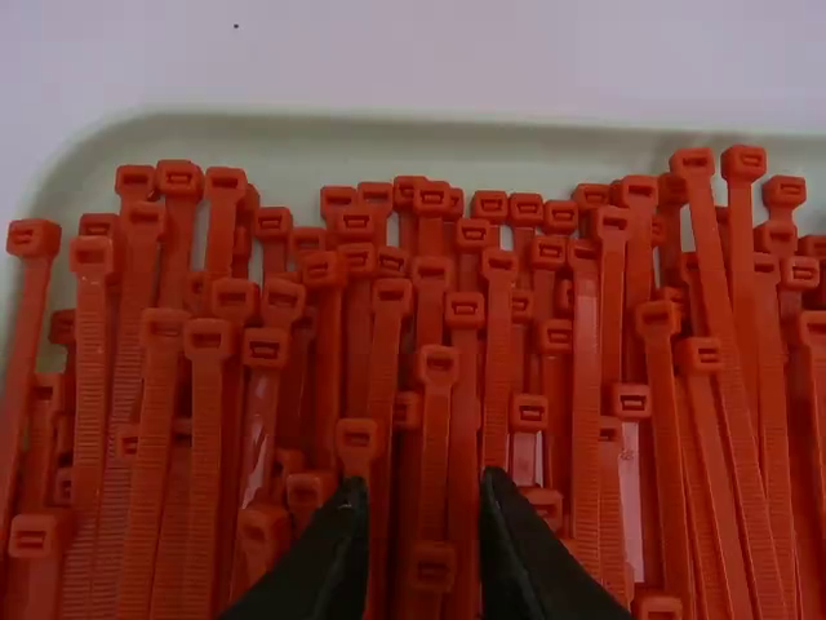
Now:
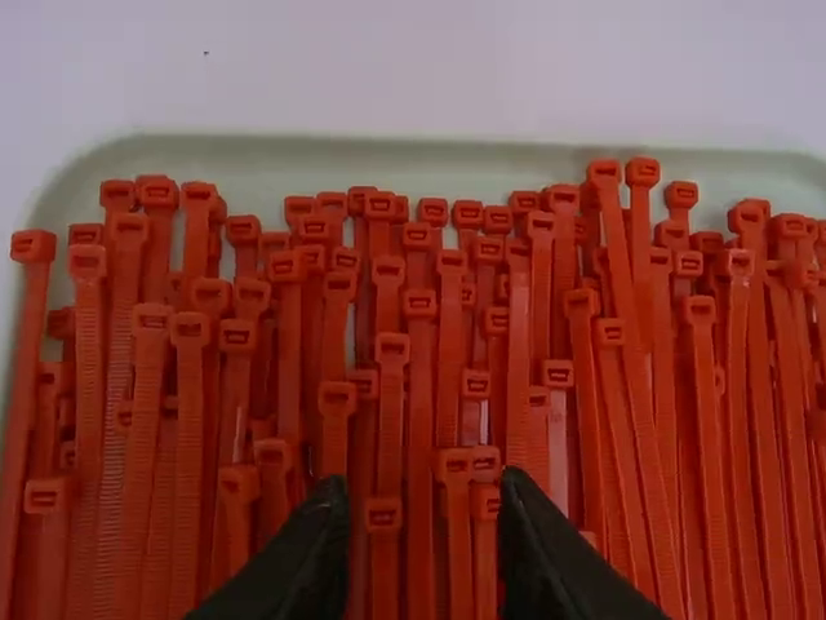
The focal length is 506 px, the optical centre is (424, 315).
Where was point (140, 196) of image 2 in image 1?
[159, 183]
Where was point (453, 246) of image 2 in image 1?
[508, 246]
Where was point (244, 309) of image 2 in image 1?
[273, 316]
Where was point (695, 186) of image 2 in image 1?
[801, 181]
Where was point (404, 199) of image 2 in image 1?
[459, 191]
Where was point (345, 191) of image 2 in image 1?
[390, 181]
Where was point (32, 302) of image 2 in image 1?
[30, 304]
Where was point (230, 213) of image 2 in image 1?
[262, 205]
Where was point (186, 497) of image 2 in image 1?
[199, 542]
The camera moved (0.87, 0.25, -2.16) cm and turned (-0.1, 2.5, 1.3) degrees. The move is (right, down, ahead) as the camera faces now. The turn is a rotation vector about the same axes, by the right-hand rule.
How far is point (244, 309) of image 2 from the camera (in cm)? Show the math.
Same point in image 1: (273, 316)
Lens distortion: small
With the camera's turn undone = (273, 316) rotated by (0.1, -2.5, -1.3) degrees = (249, 319)
Parallax in y = 319 - 309 = 10 px
Pixels from centre = 319 - 315 = 4 px
Depth = (focal length * move down - pixels from centre * move ahead) / parallax = (506 * 0.25 - 4 * (-2.16)) / 10 = (126.5 - (-8.64)) / 10 = 135.14 / 10 = 13.5 cm
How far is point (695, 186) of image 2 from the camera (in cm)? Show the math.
Same point in image 1: (801, 181)
Lens distortion: small
With the camera's turn undone = (801, 181) rotated by (0.1, -2.5, -1.3) degrees = (765, 176)
Parallax in x = 765 - 695 = 70 px
Pixels from centre = 765 - 424 = 341 px
Depth = (focal length * move right - pixels from centre * move ahead) / parallax = (506 * 0.87 - 341 * (-2.16)) / 70 = (440.22 - (-736.56)) / 70 = 1176.78 / 70 = 16.8 cm
